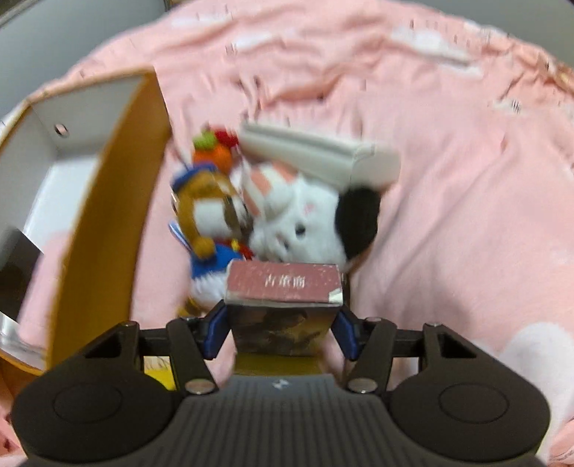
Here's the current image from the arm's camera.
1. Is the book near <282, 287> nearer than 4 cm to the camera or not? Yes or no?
no
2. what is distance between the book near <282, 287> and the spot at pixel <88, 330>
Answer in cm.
It's about 17.1 cm.
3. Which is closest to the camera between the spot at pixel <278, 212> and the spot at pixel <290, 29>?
The spot at pixel <278, 212> is closest.
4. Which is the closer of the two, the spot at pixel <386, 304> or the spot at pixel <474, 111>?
It looks like the spot at pixel <386, 304> is nearer.
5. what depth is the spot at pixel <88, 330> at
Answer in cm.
I'd estimate 16.4 cm.
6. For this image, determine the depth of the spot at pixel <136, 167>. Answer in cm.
Close to 24.4 cm.
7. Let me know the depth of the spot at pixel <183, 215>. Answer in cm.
That's 21.3 cm.
